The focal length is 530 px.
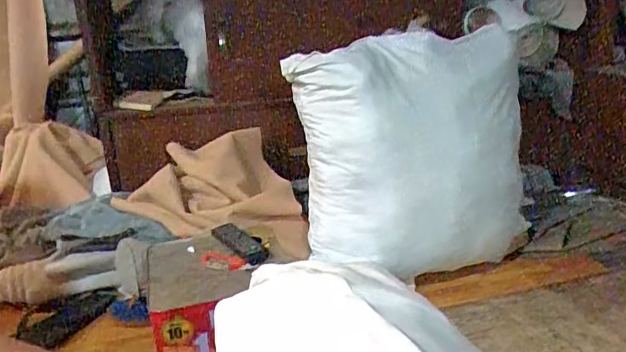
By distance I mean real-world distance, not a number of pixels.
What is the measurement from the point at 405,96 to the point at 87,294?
87.0cm

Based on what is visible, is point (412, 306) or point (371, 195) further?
point (371, 195)

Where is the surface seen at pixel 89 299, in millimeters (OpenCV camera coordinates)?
(-533, 294, 1263)

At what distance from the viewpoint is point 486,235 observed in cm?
127.5

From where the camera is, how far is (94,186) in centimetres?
150.9

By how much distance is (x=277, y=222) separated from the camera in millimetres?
1211

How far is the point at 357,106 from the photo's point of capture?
43.22 inches

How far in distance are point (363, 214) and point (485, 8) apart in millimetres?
521

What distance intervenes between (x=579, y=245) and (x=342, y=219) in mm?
652

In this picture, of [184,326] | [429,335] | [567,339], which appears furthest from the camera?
[567,339]

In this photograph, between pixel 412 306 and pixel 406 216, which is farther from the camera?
pixel 406 216

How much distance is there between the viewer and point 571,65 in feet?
4.266

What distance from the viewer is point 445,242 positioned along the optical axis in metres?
1.218

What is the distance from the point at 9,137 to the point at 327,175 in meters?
0.912

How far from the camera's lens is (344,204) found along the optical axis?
1.140 meters

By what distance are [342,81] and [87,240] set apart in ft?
2.284

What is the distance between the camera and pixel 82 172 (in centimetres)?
151.3

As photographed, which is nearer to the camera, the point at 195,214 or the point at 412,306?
the point at 412,306

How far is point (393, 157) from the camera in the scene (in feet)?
3.776

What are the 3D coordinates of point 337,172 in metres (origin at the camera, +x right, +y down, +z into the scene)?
(0.051, -0.008, 1.131)

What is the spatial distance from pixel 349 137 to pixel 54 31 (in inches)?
33.27

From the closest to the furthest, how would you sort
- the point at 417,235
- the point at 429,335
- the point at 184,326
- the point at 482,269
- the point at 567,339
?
the point at 429,335, the point at 184,326, the point at 567,339, the point at 417,235, the point at 482,269

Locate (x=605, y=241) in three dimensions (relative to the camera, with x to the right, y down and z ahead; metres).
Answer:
(0.741, 0.167, 1.344)
